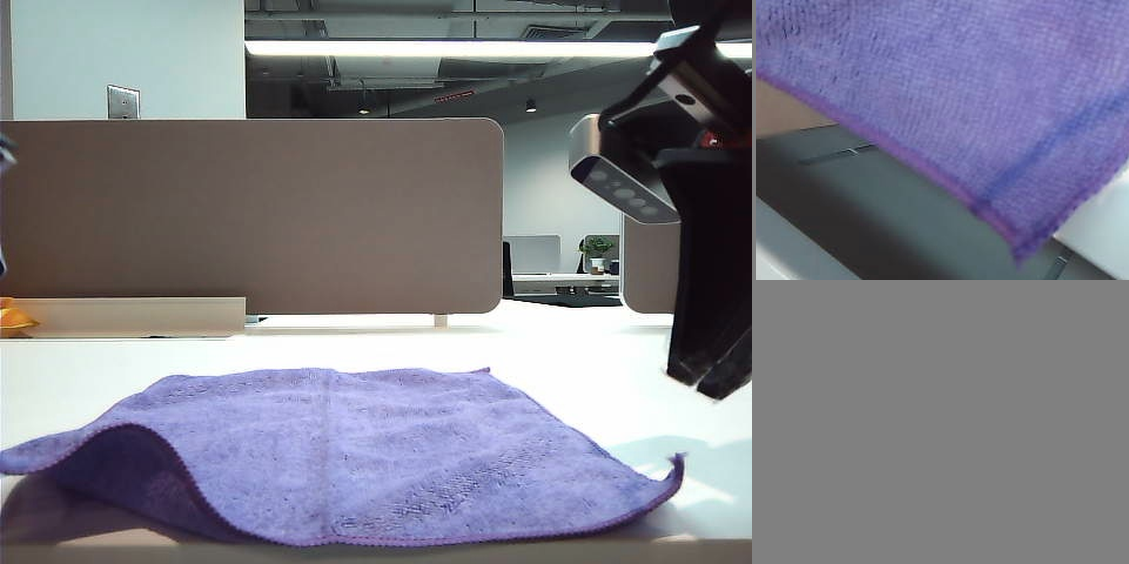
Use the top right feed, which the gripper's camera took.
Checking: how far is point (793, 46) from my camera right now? It's roughly 18.3 centimeters from the lens.
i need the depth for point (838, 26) I'd say 17.2 centimeters.
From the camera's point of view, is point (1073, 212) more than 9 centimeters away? yes
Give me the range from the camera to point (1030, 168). About 14.9 centimeters from the camera.
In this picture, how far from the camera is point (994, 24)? Roughly 14.7 centimeters from the viewpoint.
